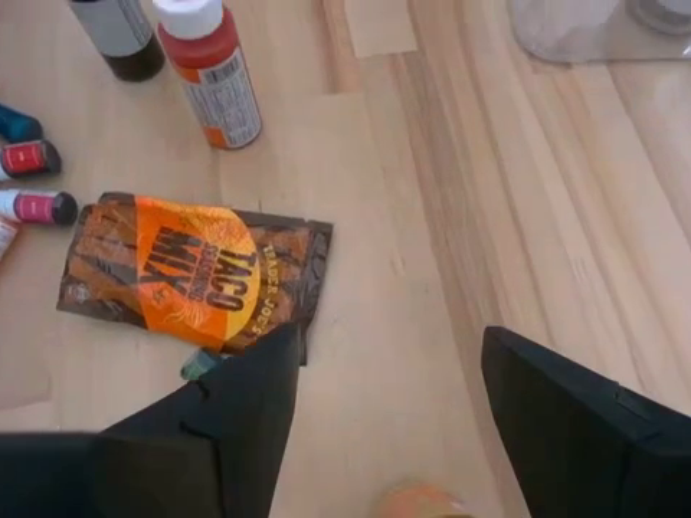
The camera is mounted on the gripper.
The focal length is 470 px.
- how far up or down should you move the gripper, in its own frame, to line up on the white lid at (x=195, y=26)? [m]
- up by 0.080 meters
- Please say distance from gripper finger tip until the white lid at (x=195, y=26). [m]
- 0.167 meters
